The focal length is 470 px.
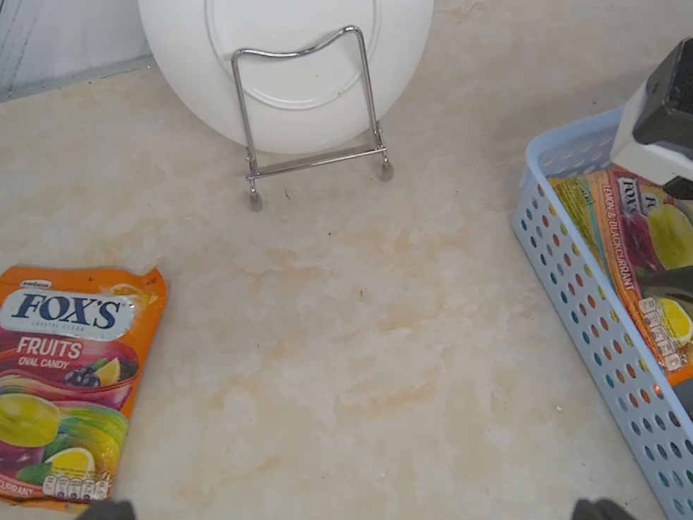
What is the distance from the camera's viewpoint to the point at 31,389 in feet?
1.035

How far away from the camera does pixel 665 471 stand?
0.923 feet

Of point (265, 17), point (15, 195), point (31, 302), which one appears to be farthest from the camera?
point (15, 195)

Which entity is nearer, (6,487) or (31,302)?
(6,487)

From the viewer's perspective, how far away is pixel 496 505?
1.006 ft

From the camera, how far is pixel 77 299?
34.4 cm

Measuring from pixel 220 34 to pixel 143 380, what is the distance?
9.08 inches

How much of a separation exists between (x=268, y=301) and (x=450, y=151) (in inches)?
7.70

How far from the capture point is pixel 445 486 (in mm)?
311

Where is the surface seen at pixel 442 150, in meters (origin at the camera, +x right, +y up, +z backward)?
(0.083, 0.088, -0.408)

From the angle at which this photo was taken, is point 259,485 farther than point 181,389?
No

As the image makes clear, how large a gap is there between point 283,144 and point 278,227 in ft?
0.209

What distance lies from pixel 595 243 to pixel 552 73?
0.209 m

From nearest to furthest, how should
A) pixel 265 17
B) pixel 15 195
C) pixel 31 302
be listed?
pixel 265 17
pixel 31 302
pixel 15 195

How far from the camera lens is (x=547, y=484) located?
1.017 ft

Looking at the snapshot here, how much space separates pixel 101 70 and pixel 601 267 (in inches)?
18.68

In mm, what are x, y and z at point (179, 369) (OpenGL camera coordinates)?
(-121, -75, -344)

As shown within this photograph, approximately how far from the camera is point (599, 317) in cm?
29.5

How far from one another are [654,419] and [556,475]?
0.233 feet

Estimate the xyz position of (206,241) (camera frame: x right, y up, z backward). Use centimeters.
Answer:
(-11.4, 1.4, -38.2)

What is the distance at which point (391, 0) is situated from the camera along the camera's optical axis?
0.305m

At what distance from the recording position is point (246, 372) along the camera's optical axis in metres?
0.342

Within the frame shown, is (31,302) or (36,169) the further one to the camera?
(36,169)
